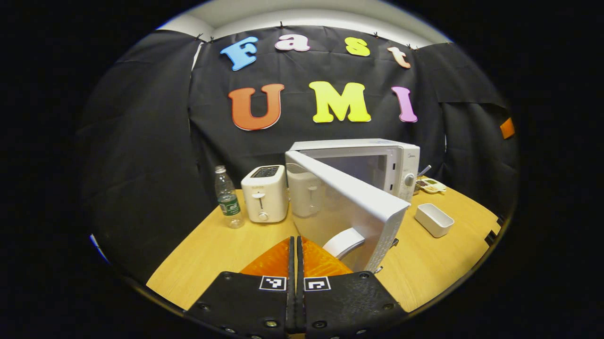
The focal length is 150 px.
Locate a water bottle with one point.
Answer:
(227,197)

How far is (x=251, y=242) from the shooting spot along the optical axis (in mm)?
341

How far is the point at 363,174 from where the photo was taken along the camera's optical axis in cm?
51.9

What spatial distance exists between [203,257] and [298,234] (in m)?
0.270

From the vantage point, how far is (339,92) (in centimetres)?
72.7

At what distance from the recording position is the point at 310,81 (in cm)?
70.3

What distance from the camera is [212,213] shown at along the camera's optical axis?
47.8 cm

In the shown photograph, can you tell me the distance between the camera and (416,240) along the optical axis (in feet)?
0.862

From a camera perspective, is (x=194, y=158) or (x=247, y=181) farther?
(x=194, y=158)

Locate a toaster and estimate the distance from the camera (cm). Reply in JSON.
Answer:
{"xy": [264, 193], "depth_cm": 40.6}

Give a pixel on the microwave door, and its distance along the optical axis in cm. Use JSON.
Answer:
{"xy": [344, 207], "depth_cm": 13.8}

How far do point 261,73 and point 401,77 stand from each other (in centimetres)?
92.4

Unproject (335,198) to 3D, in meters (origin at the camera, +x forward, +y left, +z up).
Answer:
(0.155, -0.037, -0.033)

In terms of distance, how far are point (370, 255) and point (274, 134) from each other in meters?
0.738

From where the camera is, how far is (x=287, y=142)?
76.4cm

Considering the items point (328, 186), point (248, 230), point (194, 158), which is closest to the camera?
point (328, 186)

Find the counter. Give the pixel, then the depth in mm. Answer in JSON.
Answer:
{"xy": [213, 249], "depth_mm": 293}

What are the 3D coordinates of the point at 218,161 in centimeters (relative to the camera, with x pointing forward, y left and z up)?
(74.2, 44.9, 6.1)

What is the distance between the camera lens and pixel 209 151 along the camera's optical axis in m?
0.715

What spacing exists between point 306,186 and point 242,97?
72.1 centimetres

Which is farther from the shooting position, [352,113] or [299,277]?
[352,113]
